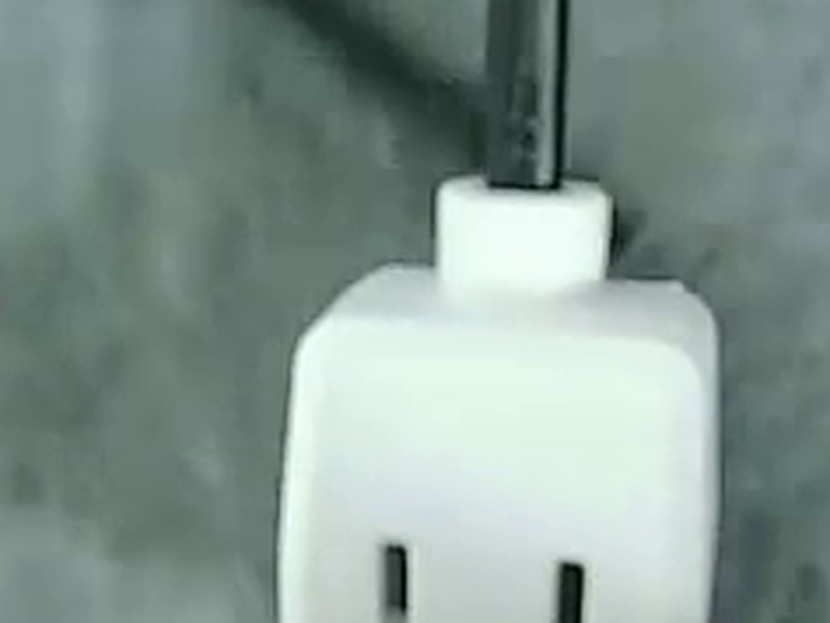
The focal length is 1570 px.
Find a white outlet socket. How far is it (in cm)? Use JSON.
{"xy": [495, 453], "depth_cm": 10.5}
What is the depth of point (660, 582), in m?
0.10
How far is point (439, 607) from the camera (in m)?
0.11
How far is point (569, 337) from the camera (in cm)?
10.3
